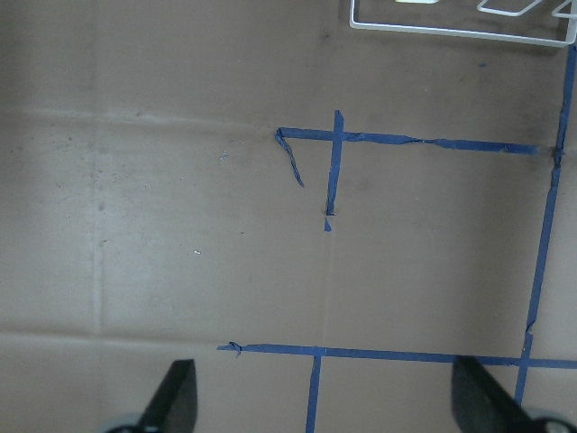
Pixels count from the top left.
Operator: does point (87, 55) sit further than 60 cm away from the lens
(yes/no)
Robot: No.
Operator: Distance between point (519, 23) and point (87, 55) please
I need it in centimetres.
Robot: 44.3
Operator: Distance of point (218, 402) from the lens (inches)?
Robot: 19.1
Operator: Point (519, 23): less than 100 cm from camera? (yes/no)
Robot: Yes.
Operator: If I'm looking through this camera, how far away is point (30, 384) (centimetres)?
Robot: 47.7
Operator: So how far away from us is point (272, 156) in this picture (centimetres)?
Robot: 44.4
